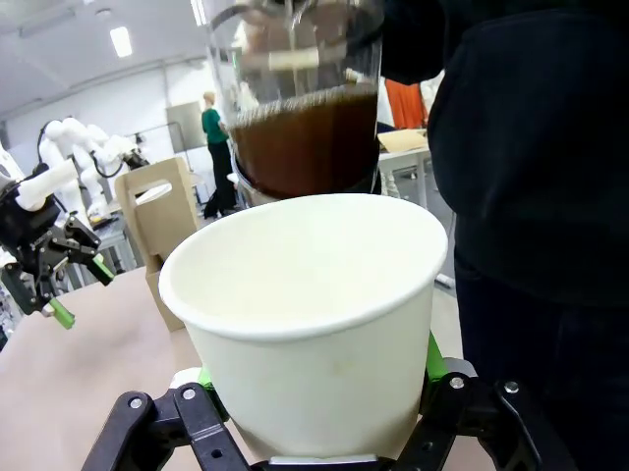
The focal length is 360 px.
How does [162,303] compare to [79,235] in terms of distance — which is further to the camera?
[162,303]

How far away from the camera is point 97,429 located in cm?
29.8

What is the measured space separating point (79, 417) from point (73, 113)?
252.15 inches

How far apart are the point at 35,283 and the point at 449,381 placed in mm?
421

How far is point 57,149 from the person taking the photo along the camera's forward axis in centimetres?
162.0

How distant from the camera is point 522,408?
3.48 inches

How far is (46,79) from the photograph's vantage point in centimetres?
359.3

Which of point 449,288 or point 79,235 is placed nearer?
point 79,235

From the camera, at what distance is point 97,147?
1.87 m

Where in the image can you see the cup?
[307, 304]

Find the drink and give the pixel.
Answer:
(307, 136)

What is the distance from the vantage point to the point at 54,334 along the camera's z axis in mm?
520

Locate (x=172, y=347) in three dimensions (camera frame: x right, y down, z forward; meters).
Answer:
(-0.186, 0.137, 0.433)

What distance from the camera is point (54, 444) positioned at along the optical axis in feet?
0.90

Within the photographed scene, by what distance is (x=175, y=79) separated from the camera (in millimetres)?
5441

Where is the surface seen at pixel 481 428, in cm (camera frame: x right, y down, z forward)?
(5.5, 6.1, 9.8)

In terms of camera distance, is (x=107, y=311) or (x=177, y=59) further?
(x=177, y=59)

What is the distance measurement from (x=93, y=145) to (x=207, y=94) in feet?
9.49

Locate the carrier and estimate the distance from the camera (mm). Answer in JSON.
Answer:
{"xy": [162, 212], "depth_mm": 512}

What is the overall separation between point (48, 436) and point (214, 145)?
4.53m
